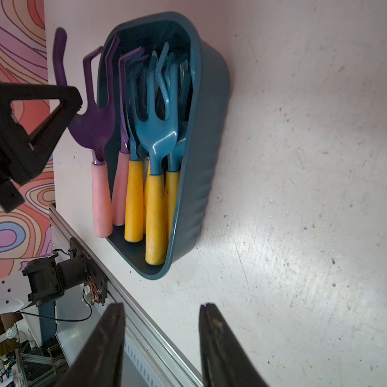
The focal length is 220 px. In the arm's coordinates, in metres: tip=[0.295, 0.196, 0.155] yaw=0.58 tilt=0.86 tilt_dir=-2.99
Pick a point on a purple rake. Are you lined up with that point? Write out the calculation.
Purple rake: at (97, 134)
Where the gripper would land if lowered straight down: (286, 236)
Gap right in the image ≈ -0.171 m
Gap up in the image ≈ 0.089 m
Image right, in the arm's axes = (cos(yaw), sin(yaw)) = (cos(0.58), sin(0.58)) = (0.836, 0.548)
Image up, in the arm's axes = (-sin(yaw), cos(yaw)) = (-0.548, 0.836)
Move = gap right × image right + gap up × image up = -0.171 × (0.836, 0.548) + 0.089 × (-0.548, 0.836) = (-0.192, -0.019) m
New position = tip + move = (0.295, 0.196) + (-0.192, -0.019) = (0.103, 0.177) m
Length of the move = √((-0.192)² + (-0.019)²) = 0.193 m
Lined up (within 0.02 m)? 0.193 ≥ 0.02, so no
